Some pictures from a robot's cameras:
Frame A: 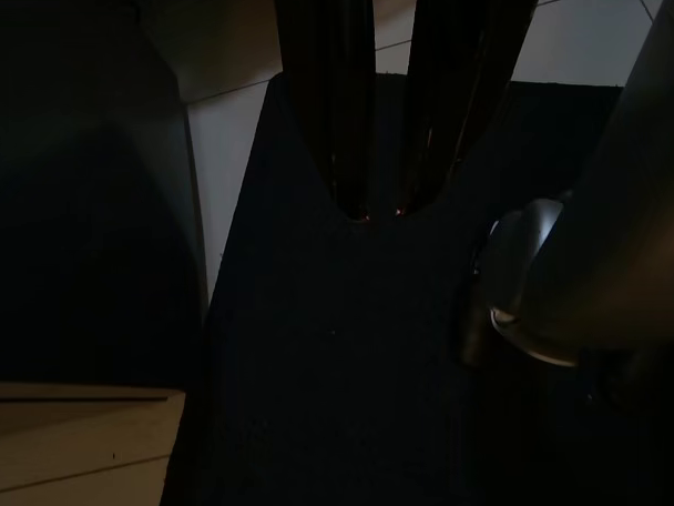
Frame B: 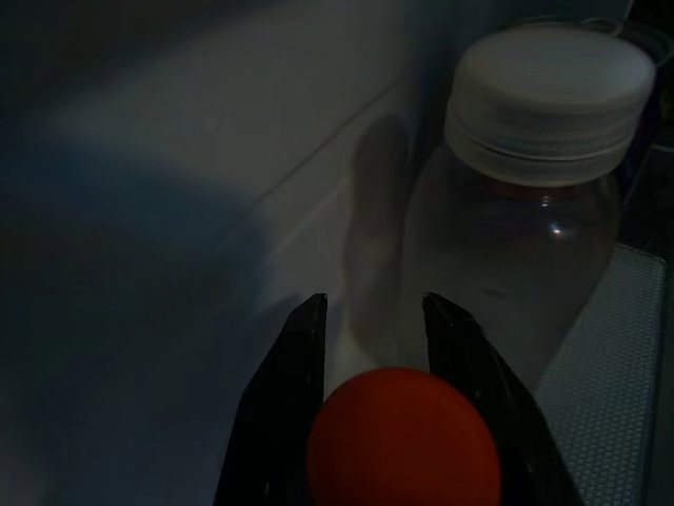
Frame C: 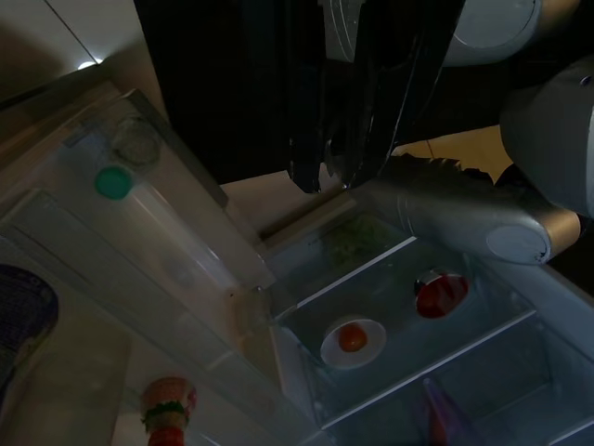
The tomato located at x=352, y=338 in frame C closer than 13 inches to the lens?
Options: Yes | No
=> No
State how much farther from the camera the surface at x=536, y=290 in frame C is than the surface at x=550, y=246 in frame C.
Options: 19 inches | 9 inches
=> 9 inches
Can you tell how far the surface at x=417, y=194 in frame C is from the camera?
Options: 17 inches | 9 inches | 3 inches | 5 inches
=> 17 inches
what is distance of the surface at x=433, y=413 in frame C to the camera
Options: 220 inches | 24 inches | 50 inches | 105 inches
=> 24 inches
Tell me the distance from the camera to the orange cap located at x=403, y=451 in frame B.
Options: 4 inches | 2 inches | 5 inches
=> 2 inches
